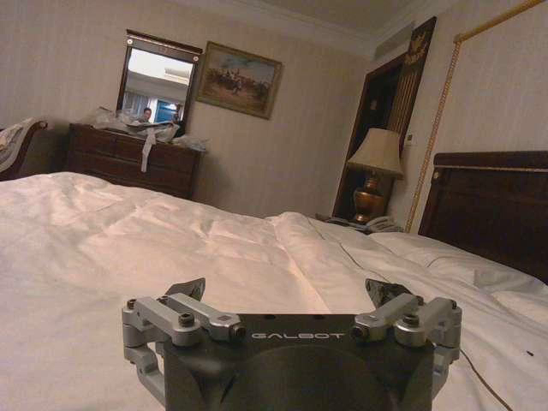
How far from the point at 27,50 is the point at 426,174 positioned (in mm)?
3853

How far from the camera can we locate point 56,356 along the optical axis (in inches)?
15.81

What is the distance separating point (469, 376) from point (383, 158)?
211.9 centimetres

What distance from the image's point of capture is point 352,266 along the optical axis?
0.914 m

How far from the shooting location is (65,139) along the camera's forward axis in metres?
3.190

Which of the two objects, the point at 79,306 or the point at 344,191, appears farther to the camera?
the point at 344,191

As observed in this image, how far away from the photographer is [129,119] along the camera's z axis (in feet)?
10.605

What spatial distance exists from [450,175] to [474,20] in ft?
3.458

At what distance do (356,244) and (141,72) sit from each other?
307.1 centimetres

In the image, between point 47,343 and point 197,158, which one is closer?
point 47,343

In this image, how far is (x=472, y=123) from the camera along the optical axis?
1.962m

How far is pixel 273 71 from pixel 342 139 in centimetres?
109.7

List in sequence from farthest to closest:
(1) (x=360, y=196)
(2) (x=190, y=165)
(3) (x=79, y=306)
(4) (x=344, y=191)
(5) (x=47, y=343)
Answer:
(4) (x=344, y=191)
(2) (x=190, y=165)
(1) (x=360, y=196)
(3) (x=79, y=306)
(5) (x=47, y=343)

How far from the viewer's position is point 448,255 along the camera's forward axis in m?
1.457

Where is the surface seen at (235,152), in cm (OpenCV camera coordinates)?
(-38.0, -61.5, 373.2)

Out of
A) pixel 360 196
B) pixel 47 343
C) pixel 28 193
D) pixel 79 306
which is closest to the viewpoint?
pixel 47 343

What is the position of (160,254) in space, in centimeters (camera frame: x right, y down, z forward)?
(-26.4, 11.3, 80.6)

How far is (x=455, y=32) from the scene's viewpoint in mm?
2293

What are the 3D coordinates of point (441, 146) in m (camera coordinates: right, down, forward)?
(1.131, -0.405, 2.198)

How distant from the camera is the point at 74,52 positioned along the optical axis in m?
3.344

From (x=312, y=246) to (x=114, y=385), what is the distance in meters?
0.739

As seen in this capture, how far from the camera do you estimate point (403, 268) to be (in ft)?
3.189
